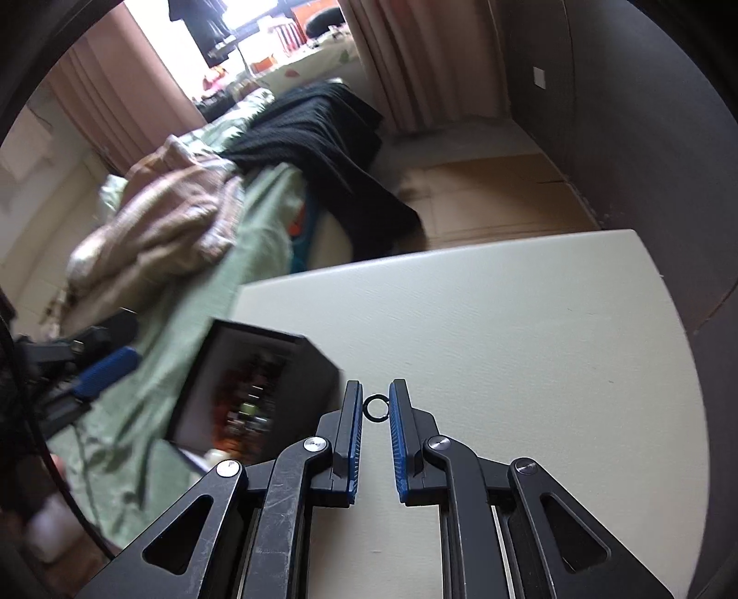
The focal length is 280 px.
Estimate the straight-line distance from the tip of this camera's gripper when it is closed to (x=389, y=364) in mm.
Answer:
79

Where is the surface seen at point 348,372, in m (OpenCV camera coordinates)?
(-0.019, 0.042, 0.214)

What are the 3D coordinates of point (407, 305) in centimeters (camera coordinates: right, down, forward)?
(2.7, -0.9, 22.8)

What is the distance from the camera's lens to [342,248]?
71.4 centimetres

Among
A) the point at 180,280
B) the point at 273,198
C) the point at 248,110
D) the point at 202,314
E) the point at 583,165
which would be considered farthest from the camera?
the point at 248,110

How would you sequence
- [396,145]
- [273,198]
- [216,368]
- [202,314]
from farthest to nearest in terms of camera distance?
1. [396,145]
2. [273,198]
3. [202,314]
4. [216,368]

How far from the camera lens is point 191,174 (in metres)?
0.41

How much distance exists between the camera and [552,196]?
2.595 feet

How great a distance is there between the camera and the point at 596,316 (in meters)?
0.17

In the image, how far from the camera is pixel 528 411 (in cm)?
15.6

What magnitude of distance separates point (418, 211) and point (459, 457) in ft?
3.21

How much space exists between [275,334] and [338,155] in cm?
59.7

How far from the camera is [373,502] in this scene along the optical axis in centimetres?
15.7

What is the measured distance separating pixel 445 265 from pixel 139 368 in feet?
1.42

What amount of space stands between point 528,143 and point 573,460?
4.484 ft

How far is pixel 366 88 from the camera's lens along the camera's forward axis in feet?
3.49

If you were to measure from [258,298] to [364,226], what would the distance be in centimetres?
51.7

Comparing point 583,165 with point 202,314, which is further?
point 583,165

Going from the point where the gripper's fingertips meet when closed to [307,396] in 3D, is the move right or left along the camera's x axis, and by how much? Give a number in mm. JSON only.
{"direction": "left", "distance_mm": 45}

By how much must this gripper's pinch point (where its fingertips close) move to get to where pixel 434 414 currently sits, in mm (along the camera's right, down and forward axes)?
(39, 28, 49)

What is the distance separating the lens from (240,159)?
49.8 cm

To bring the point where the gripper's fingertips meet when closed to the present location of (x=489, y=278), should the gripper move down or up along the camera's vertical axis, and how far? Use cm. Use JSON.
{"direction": "up", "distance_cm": 6.7}

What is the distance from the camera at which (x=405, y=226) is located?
844 mm

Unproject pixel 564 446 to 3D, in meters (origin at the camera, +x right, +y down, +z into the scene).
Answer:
(0.119, 0.081, 0.134)

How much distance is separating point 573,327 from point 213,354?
28.6cm

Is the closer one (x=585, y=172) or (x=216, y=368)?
(x=216, y=368)

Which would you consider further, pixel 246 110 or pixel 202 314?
pixel 246 110
